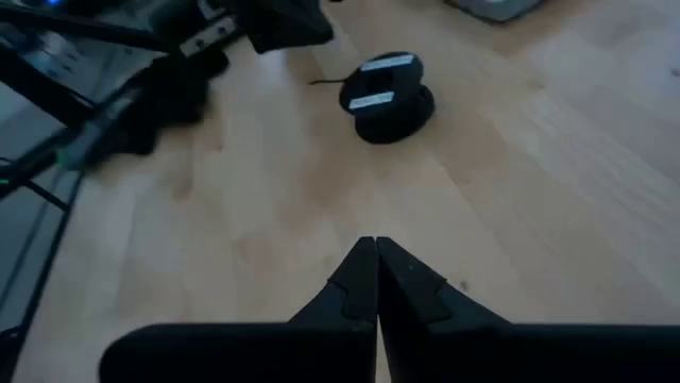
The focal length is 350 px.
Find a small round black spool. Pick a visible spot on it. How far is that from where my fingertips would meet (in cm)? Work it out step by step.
Where the fingertips would meet: at (376, 251), depth ≈ 10.9 cm
Small round black spool: at (388, 120), depth ≈ 25.6 cm
Ahead = object depth - fingertip depth = 25.6 - 10.9 = 14.7 cm
Right of the fingertips ≈ 2.3 cm
Down from the fingertips ≈ -7.2 cm
Total distance = √(ahead² + right² + down²) = √(14.7² + 2.3² + (-7.2)²) = 16.5 cm
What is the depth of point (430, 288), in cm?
7.1
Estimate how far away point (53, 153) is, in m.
0.540
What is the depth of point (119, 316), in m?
0.293
